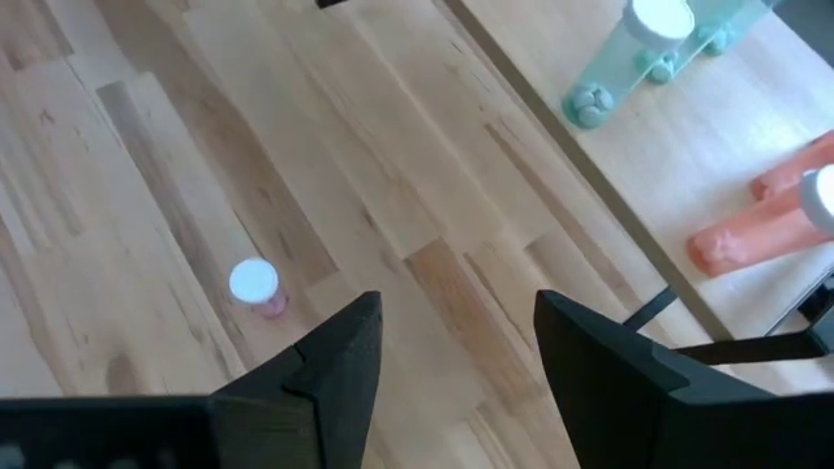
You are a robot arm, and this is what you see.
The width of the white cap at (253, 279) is 3 cm.
